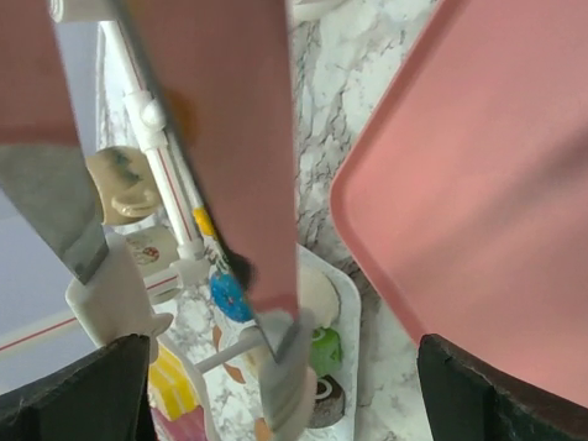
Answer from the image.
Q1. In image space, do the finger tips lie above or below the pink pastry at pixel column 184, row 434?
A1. Above

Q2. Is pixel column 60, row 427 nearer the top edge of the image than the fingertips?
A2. No

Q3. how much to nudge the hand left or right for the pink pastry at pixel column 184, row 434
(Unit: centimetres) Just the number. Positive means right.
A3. -8.1

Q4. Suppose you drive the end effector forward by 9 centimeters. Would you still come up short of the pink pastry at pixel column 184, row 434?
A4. No

